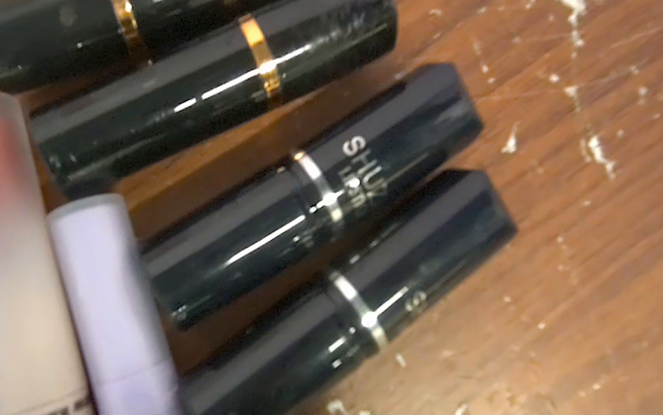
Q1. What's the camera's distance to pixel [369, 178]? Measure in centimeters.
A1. 10.8 cm

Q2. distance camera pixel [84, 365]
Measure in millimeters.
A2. 99 mm

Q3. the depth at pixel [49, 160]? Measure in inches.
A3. 3.8 in

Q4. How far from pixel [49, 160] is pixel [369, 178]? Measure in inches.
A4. 2.6 in

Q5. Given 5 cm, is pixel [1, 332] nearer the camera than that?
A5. no

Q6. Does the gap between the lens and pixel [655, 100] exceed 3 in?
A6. yes

